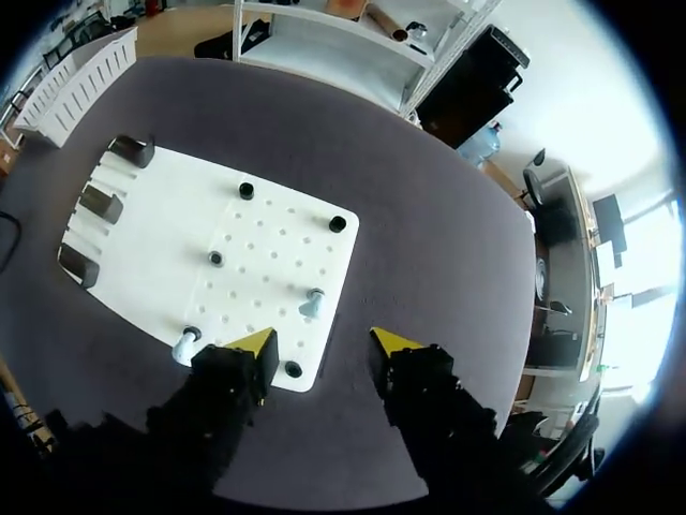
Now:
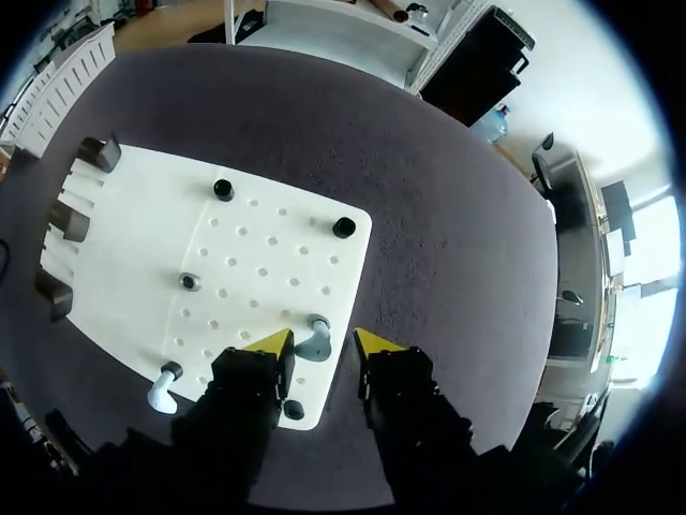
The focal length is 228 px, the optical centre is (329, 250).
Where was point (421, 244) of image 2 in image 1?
[400, 241]
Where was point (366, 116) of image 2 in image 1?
[359, 137]
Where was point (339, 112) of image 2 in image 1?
[337, 133]
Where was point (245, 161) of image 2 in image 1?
[262, 170]
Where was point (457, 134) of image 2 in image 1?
[442, 155]
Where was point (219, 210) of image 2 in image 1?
[241, 206]
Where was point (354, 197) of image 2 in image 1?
[347, 203]
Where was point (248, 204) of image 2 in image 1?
[264, 203]
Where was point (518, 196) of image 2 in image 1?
[498, 209]
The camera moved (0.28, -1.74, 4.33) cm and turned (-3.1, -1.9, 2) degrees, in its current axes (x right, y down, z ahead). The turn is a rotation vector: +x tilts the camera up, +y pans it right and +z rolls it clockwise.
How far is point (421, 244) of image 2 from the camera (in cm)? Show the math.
Match in image 1: (400, 241)
Lens distortion: small
With the camera's turn undone = (400, 241) rotated by (3.1, 1.9, -2) degrees = (408, 226)
Shift in y = 226 - 244 = -18 px
Pixels from centre = 226 - 250 = -24 px
Depth = (focal length * move down - pixels from centre * move ahead) / shift = (228 * (-1.74) - (-24) * 4.33) / (-18) = (-396.72 - (-103.92)) / (-18) = -292.8 / (-18) = 16.3 cm
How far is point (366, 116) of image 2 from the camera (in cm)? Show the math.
Match in image 1: (359, 137)
Lens distortion: too large to triangulate
Estimated depth ≈ 18.5 cm
